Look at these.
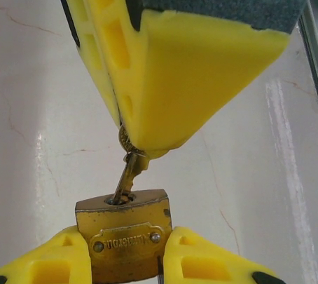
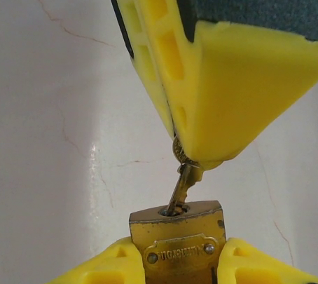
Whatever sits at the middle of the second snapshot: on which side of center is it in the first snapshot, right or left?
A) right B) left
B)
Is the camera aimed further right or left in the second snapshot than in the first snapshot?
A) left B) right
A)
